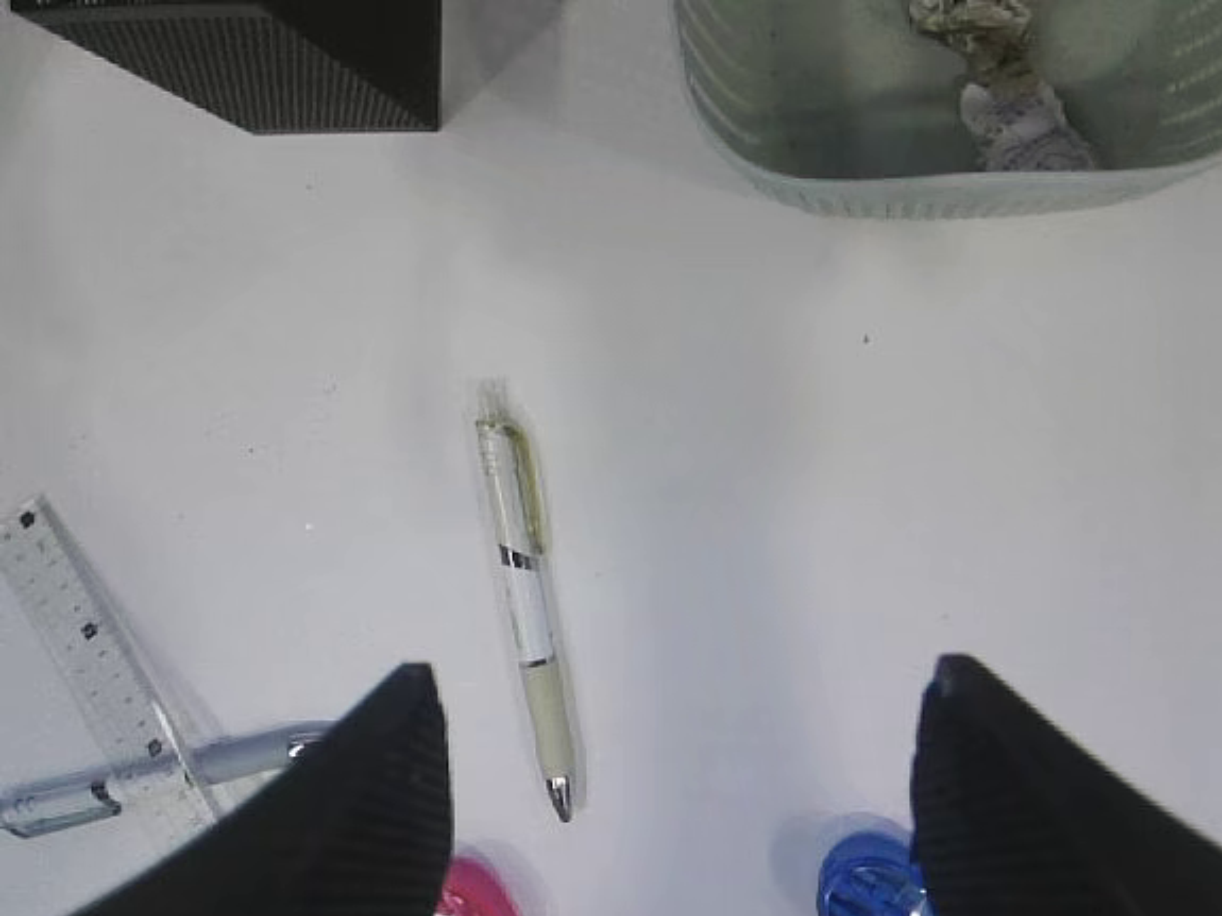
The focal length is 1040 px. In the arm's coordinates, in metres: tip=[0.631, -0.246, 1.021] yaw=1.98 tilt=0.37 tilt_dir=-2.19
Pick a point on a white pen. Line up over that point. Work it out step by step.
White pen: pixel (513, 483)
Spot straight below the gripper: (797, 471)
Gap right in the picture: about -0.095 m
Gap up in the picture: about -0.005 m
Picture right, in the arm's axes = (cos(yaw), sin(yaw)) = (cos(1.98), sin(1.98)) = (-0.398, 0.917)
Picture up, in the arm's axes = (-sin(yaw), cos(yaw)) = (-0.917, -0.398)
Move = gap right * picture right + gap up * picture up = -0.095 * (-0.398, 0.917) + (-0.005) * (-0.917, -0.398) = (0.042, -0.085) m
Goal = tip + move = (0.631, -0.246) + (0.042, -0.085) = (0.673, -0.331) m
Distance to move = sqrt(0.042^2 + (-0.085)^2) = 0.095 m
Lined up already (within 0.02 m)? 0.095 >= 0.02, so no
